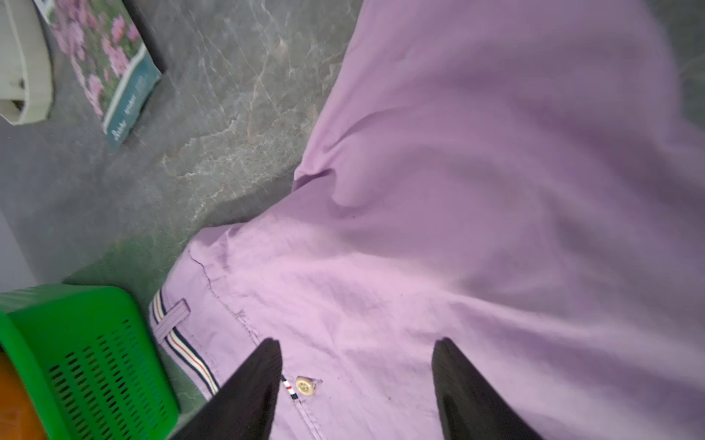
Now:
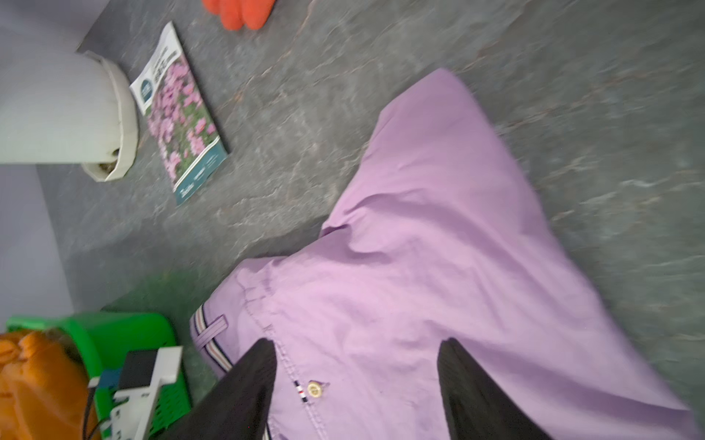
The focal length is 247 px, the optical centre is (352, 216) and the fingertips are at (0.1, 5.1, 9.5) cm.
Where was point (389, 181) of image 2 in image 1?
[389, 89]
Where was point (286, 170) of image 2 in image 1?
[245, 89]
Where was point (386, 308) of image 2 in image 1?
[392, 288]
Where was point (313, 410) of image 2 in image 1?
[305, 408]
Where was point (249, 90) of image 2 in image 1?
out of view
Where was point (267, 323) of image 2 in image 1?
[238, 308]
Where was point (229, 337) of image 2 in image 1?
[193, 325]
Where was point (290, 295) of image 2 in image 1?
[255, 275]
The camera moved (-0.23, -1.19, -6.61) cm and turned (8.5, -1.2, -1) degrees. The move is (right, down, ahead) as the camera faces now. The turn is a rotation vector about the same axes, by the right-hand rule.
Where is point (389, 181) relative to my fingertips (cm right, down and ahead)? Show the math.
In image 1: (389, 89)
Lens distortion: small
Without the rotation = (389, 89) rotated by (-8.5, 1.2, 1) degrees = (394, 133)
Disparity in y = 133 - 181 = -48 px
Pixels from centre = 133 - 216 = -83 px
Depth = (focal length × move down - pixels from centre × move ahead) / disparity = (247 × (-1.19) - (-83) × (-6.61)) / (-48) = (-293.93 - 548.63) / (-48) = -842.56 / (-48) = 17.6 cm
Right of the camera ≈ 2.6 cm
Down from the camera ≈ -2.3 cm
Offset = (right, down, depth) - fingertips = (2.6, -2.3, 17.6) - (0.1, 5.1, 9.5) = (2.5, -7.4, 8.1) cm
Between the fingers? no
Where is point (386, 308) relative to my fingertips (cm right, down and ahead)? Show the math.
In image 1: (392, 288)
Lens distortion: small, but non-square pixels can throw off triangulation
Depth ≈ 18.5 cm
Right of the camera ≈ 2.5 cm
Down from the camera ≈ 6.4 cm
Offset = (right, down, depth) - fingertips = (2.5, 6.4, 18.5) - (0.1, 5.1, 9.5) = (2.4, 1.3, 9.0) cm
Between the fingers? no
